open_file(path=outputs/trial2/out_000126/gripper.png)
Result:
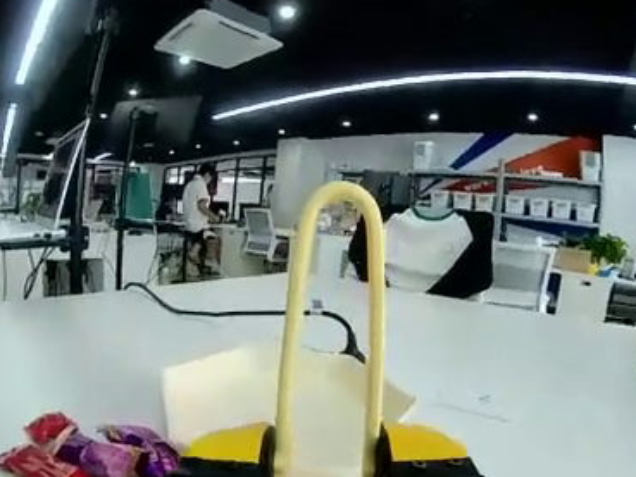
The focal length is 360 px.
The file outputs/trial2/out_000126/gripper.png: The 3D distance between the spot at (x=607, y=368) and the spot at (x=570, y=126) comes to 4.80 m.
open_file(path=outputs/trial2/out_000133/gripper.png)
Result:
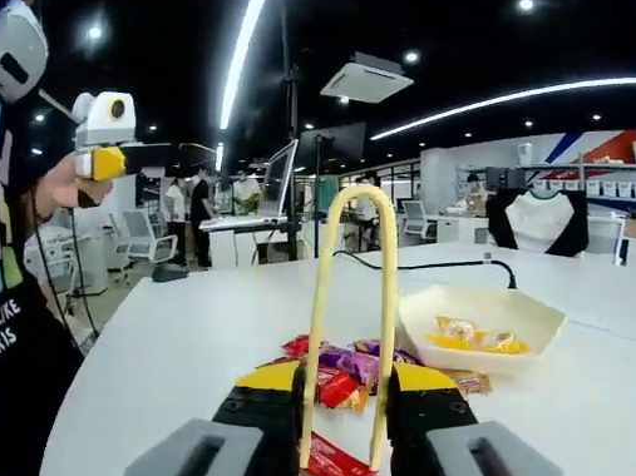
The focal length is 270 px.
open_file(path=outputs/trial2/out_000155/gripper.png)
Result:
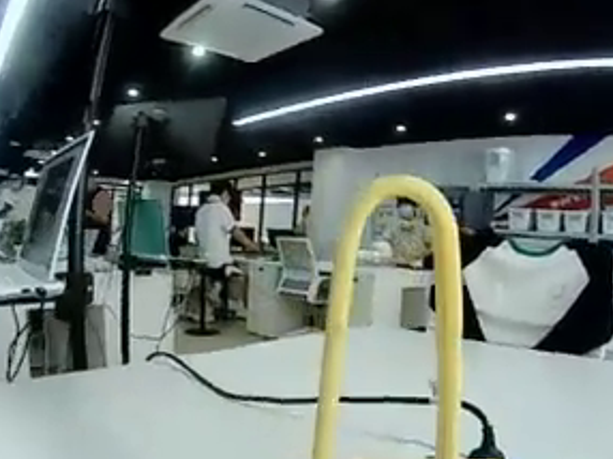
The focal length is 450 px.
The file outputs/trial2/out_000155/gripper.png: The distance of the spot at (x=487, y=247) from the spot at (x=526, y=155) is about 4.51 m.
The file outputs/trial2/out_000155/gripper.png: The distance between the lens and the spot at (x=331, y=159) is 6.10 m.
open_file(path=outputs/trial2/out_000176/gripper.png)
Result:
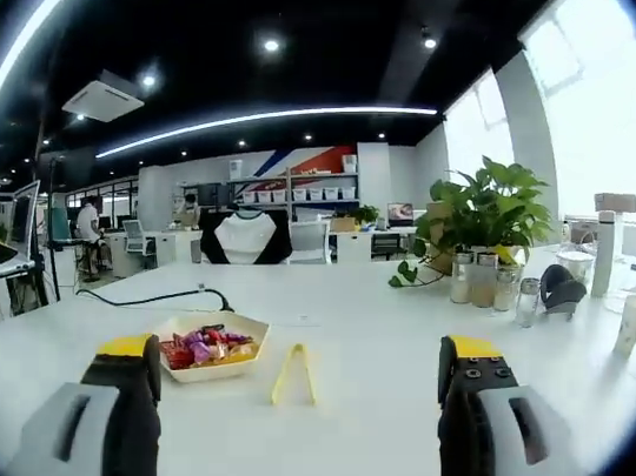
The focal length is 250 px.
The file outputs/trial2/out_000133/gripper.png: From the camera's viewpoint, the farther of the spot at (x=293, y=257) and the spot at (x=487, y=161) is the spot at (x=487, y=161).
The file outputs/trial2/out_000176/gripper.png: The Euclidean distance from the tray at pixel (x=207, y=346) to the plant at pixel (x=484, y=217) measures 0.63 m.
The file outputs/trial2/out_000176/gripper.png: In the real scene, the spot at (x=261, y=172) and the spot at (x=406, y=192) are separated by 3.08 m, point to point.
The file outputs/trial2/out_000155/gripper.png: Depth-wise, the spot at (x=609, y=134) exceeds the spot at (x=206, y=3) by 1.47 m.
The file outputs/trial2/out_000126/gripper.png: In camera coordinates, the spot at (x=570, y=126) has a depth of 3.79 m.
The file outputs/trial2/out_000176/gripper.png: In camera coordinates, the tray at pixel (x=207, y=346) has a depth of 0.29 m.
